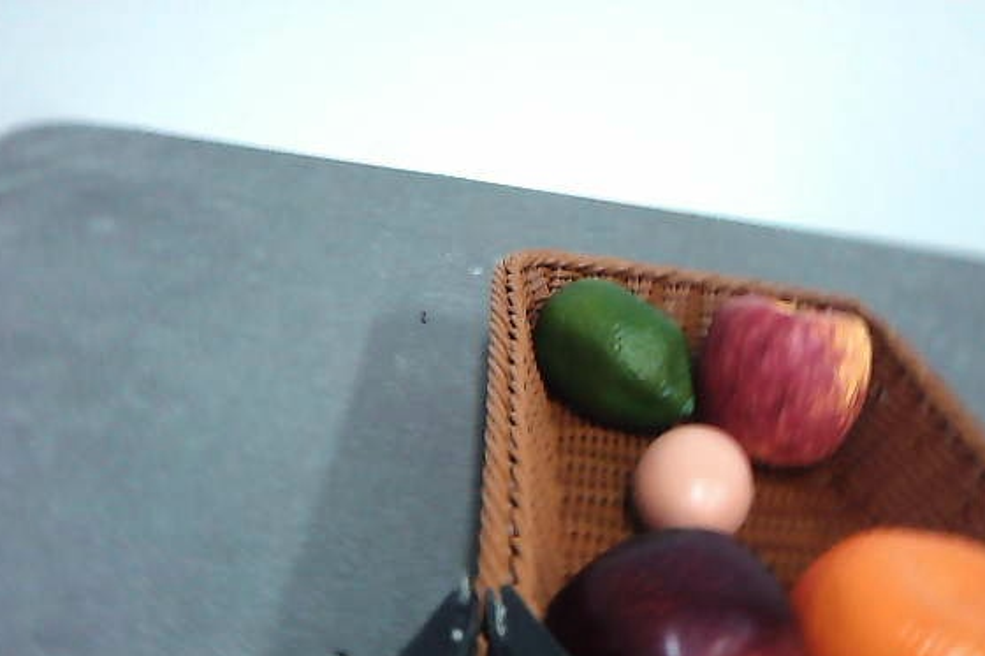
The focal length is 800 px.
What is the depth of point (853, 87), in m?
0.663
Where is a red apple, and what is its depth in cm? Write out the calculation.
Position in the image: (785, 368)
Endpoints: (767, 464), (796, 306)
Size in the image = √((796 − 767)² + (464 − 306)²) = 161 px
Physical size ≈ 6.8 cm
Depth = focal length × physical size / size in the image = 800 × 6.8 / 161 = 33.8 cm
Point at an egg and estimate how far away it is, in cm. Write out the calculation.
Position in the image: (695, 482)
Endpoints: (634, 474), (751, 480)
Size in the image = √((751 − 634)² + (480 − 474)²) = 117 px
Physical size ≈ 4.4 cm
Depth = focal length × physical size / size in the image = 800 × 4.4 / 117 = 30.1 cm
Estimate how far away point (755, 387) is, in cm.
33.6
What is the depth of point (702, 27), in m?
0.638
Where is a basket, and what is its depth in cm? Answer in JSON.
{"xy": [917, 465], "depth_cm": 33.1}
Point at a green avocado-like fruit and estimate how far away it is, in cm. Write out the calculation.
Position in the image: (612, 356)
Endpoints: (540, 313), (693, 405)
Size in the image = √((693 − 540)² + (405 − 313)²) = 179 px
Physical size ≈ 8.2 cm
Depth = focal length × physical size / size in the image = 800 × 8.2 / 179 = 36.6 cm
